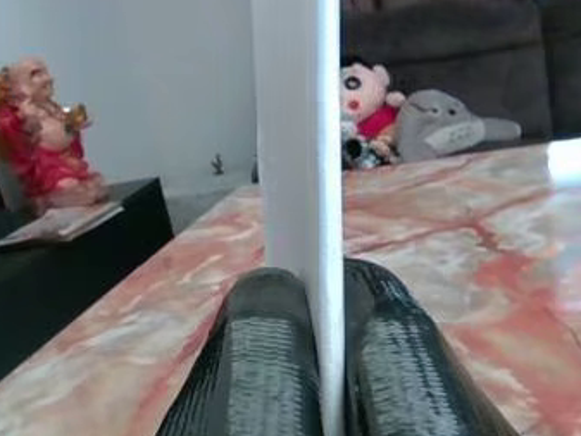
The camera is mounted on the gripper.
* **the surface at (x=321, y=209) camera distance:** 7.6 cm
* **the surface at (x=162, y=254) depth:** 75.6 cm
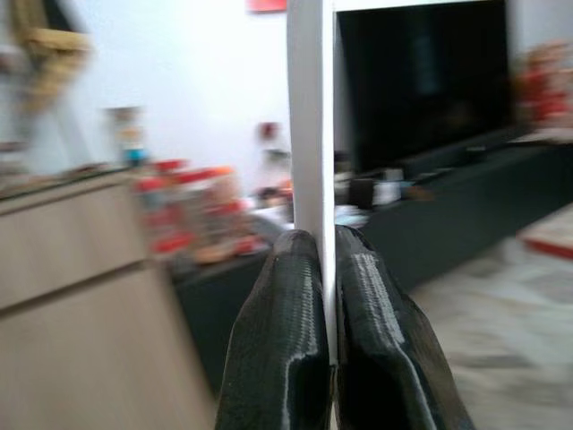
* **the surface at (x=361, y=286) camera distance:** 6.6 cm
* **the surface at (x=123, y=337) depth:** 72.5 cm
